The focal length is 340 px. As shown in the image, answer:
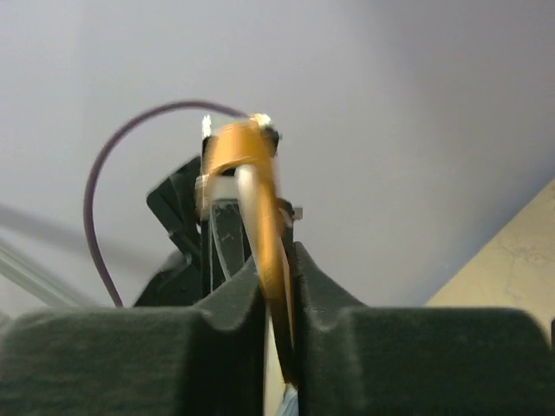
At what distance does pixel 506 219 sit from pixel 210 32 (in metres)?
0.630

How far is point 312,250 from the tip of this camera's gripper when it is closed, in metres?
0.516

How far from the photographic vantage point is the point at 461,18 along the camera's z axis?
1.824 feet

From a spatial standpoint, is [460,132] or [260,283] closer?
[260,283]

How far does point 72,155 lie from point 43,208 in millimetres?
122

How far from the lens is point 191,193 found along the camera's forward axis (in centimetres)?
31.9

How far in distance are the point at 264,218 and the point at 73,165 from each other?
636mm

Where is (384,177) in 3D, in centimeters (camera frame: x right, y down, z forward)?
(18.6, -6.5, 62.3)

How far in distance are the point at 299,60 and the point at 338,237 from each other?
12.74 inches

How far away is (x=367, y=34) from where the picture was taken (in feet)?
1.840

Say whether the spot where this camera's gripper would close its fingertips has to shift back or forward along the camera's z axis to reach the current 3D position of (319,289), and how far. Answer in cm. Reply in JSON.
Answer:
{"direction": "back", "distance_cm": 5.7}

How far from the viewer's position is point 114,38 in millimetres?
553

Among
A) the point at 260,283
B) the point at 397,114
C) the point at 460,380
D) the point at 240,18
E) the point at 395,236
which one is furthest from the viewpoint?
the point at 395,236

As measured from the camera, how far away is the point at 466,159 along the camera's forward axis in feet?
2.010

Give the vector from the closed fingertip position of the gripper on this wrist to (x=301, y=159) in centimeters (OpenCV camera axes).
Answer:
(3.4, -11.1, 46.4)

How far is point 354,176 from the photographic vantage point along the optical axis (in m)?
0.622

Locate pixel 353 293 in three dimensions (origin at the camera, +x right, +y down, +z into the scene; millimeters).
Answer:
(141, 162, 683)

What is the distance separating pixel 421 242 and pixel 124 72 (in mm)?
616

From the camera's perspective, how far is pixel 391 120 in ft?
1.961

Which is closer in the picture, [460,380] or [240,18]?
[460,380]

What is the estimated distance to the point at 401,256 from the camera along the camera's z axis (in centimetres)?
66.2

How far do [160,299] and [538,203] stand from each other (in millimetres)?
613

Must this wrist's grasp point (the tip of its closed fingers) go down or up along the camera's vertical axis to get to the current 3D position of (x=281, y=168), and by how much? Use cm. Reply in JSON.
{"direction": "up", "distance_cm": 9.6}

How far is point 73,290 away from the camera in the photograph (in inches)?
26.77

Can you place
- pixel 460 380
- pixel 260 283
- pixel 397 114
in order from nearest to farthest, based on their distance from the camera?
1. pixel 460 380
2. pixel 260 283
3. pixel 397 114

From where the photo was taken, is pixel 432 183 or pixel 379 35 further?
pixel 432 183

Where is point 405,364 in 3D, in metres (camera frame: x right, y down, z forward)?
(0.011, 0.014, 0.032)
